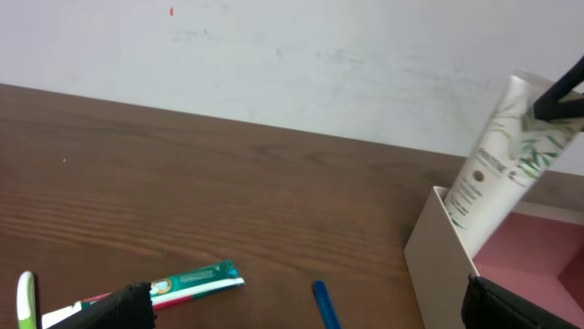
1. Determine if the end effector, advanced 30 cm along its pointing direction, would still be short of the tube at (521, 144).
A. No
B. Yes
A
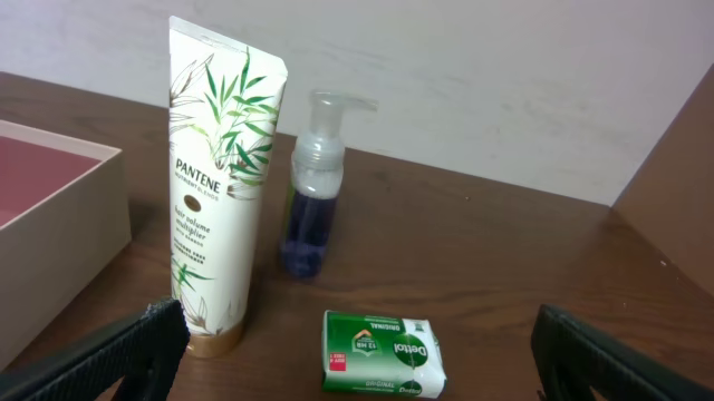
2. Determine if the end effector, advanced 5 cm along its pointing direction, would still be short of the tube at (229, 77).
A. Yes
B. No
A
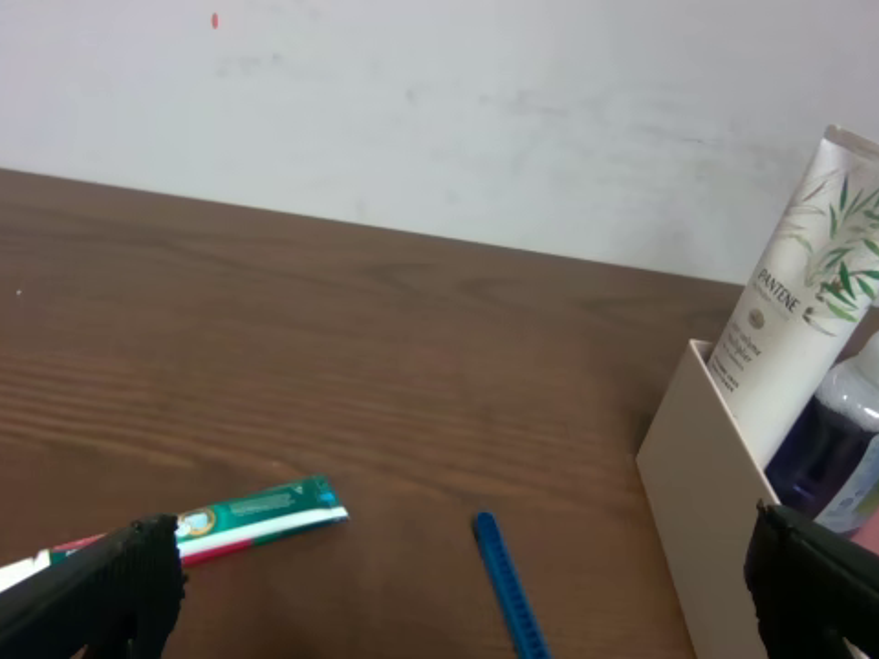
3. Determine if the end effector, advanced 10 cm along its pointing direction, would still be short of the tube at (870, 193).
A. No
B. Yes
B
